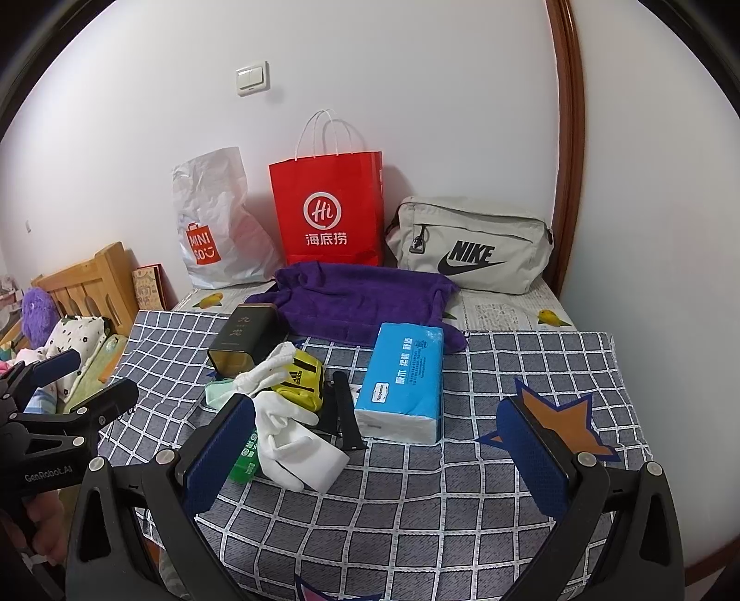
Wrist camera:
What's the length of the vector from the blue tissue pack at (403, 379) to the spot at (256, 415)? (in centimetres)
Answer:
About 16.6 cm apart.
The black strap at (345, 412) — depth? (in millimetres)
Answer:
Maybe 342 mm.
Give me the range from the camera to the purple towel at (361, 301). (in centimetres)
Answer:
It's about 54.6 cm away.
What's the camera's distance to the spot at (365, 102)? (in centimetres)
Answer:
Approximately 53.9 cm.
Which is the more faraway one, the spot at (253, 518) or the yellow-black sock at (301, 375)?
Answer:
The yellow-black sock at (301, 375) sits farther back.
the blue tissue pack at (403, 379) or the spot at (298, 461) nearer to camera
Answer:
The spot at (298, 461), by the look of it.
